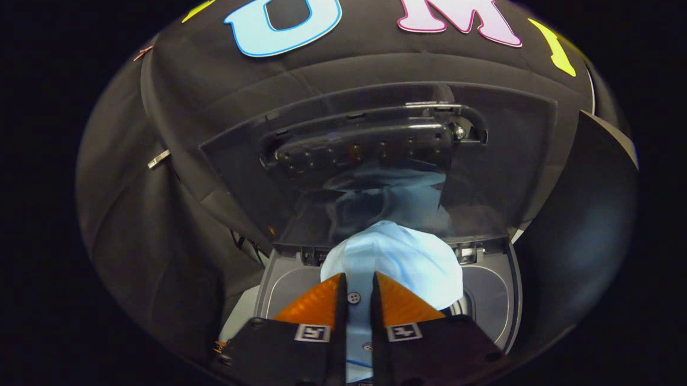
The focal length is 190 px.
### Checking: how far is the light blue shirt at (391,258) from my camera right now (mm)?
approx. 149 mm

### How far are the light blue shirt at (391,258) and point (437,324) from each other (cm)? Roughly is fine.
approx. 9 cm

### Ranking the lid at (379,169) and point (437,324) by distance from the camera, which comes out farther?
the lid at (379,169)

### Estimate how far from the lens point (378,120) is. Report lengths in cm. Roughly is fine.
approx. 14 cm

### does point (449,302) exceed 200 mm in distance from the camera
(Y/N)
N

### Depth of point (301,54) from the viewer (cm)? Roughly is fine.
approx. 33 cm

